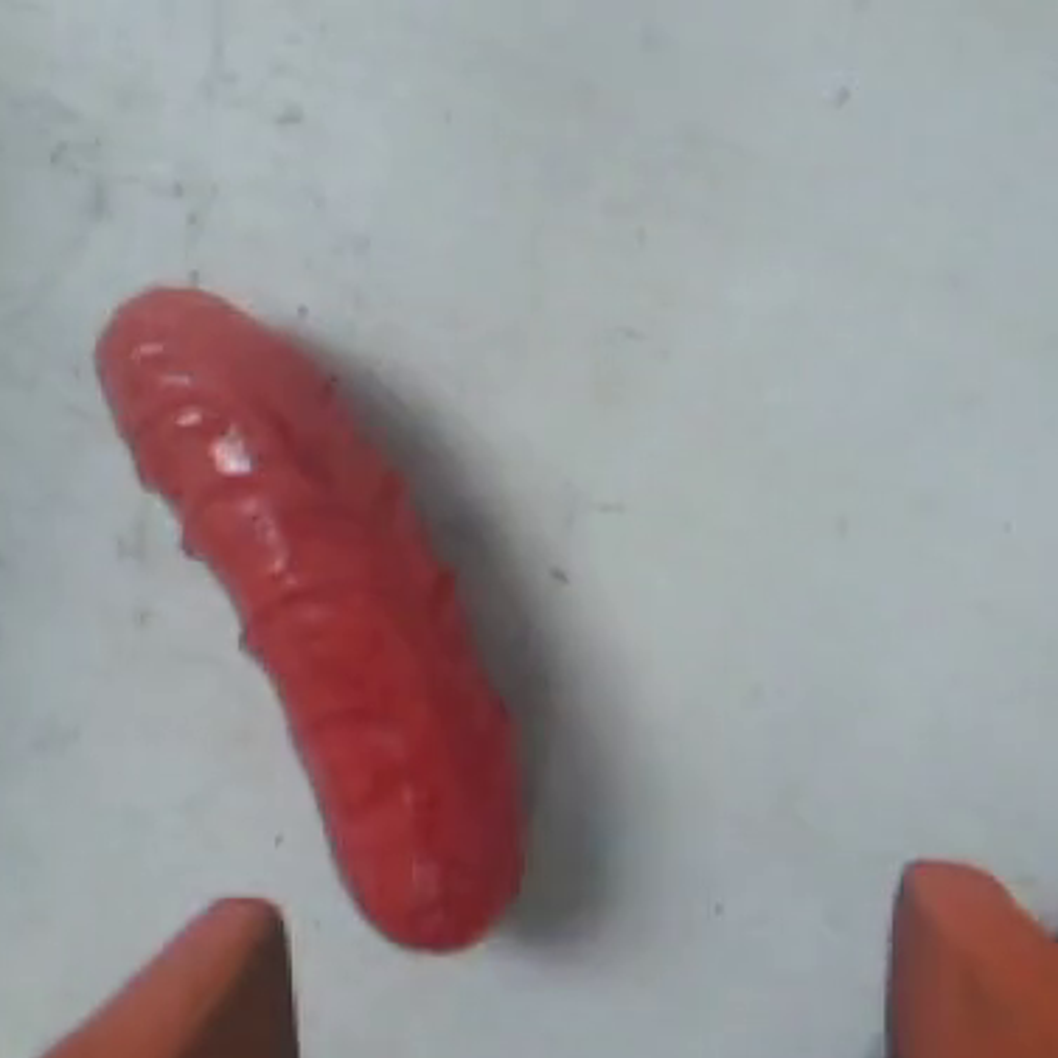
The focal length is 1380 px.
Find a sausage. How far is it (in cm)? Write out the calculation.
Location: (237, 427)
Endpoints: (176, 290), (496, 921)
Size in the image = √((496 - 176)² + (921 - 290)²) = 708 px
Physical size ≈ 8.8 cm
Distance from the camera = focal length × physical size / size in the image = 1380 × 8.8 / 708 = 17.2 cm
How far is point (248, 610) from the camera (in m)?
0.168
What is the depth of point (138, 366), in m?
0.172
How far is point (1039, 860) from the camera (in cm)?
18.8
